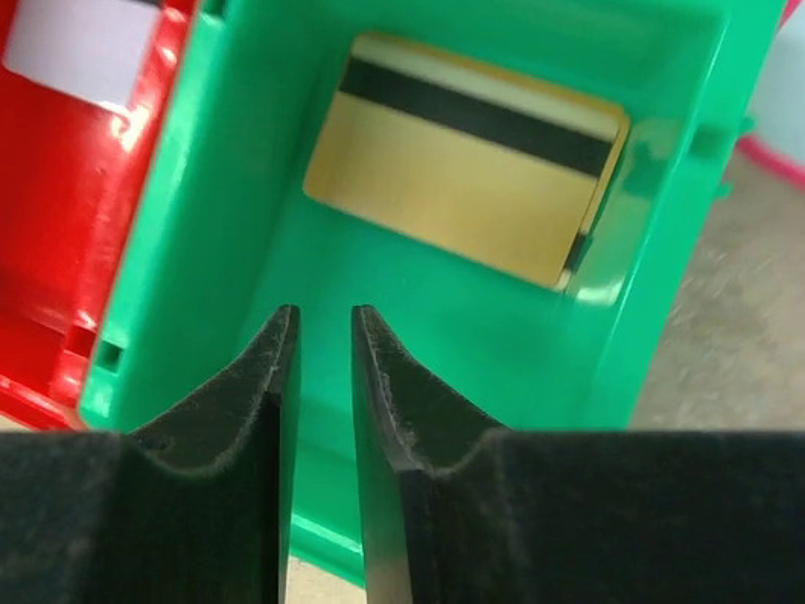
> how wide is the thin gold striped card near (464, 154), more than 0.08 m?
no
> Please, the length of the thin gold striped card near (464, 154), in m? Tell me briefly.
About 0.088 m.
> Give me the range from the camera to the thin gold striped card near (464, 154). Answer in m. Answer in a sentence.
The depth is 0.207 m.
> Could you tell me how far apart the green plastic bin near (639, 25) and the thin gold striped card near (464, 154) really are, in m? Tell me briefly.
About 0.069 m, straight-line.
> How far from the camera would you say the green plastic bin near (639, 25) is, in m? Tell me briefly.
Close to 0.147 m.
